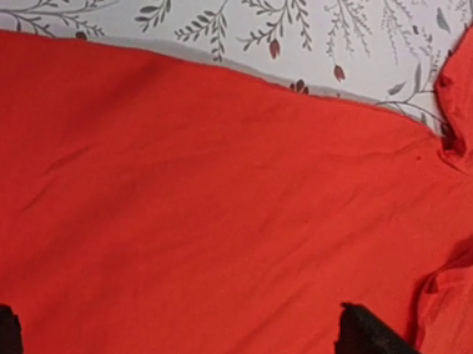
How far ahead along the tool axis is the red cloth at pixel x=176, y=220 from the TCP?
9.5 centimetres in the pointing direction.

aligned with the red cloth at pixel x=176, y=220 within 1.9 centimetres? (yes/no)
No

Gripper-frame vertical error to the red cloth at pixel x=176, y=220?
Move the gripper 4.2 centimetres down.

